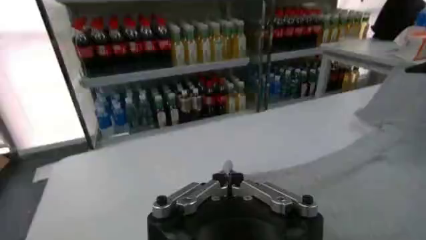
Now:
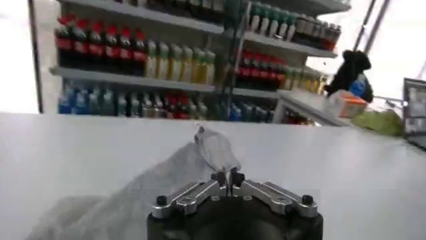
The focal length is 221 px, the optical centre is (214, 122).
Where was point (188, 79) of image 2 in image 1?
[220, 57]
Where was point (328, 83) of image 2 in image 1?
[372, 22]
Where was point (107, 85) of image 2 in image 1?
[136, 83]
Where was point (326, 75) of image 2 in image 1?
[366, 13]
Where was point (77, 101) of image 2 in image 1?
[113, 109]
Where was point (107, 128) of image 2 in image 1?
[199, 146]
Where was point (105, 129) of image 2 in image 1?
[197, 148]
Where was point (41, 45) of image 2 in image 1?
[65, 60]
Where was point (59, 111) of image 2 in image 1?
[99, 125]
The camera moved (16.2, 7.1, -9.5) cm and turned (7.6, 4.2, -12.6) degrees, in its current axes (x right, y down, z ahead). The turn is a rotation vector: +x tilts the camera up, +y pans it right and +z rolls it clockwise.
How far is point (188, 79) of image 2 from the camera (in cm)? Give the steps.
Same point in image 1: (220, 57)
Lens distortion: small
Corrected for the turn = (220, 57) rotated by (-7.6, -4.2, 12.6) degrees = (214, 89)
Parallax in x = 214 - 188 = 26 px
Pixels from centre = 214 - 214 = 0 px
Depth = (focal length · move right - pixels from centre · move ahead) / parallax = (221 · 16.2 - 0 · (-9.5)) / 26 = (3580.2 - 0) / 26 = 3580.2 / 26 = 137.7 cm
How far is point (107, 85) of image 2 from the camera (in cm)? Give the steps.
Same point in image 1: (136, 83)
Lens distortion: small
Corrected for the turn = (136, 83) rotated by (-7.6, -4.2, 12.6) degrees = (127, 94)
Parallax in x = 127 - 107 = 20 px
Pixels from centre = 127 - 214 = -87 px
Depth = (focal length · move right - pixels from centre · move ahead) / parallax = (221 · 16.2 - (-87) · (-9.5)) / 20 = (3580.2 - 826.5) / 20 = 2753.7 / 20 = 137.7 cm
